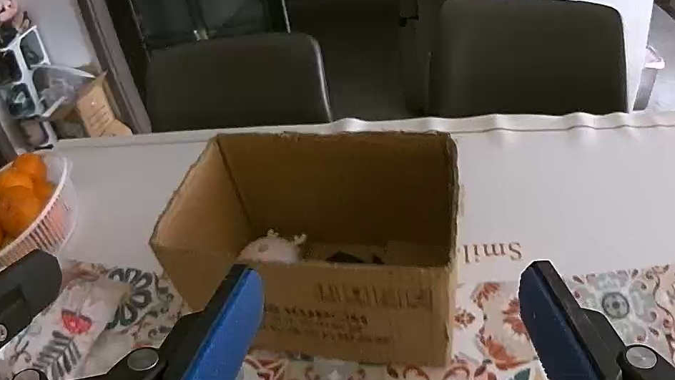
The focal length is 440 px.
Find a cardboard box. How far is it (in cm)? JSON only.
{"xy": [376, 199], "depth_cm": 42.9}
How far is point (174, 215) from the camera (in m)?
0.336
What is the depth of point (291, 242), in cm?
44.5
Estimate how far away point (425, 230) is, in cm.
44.9
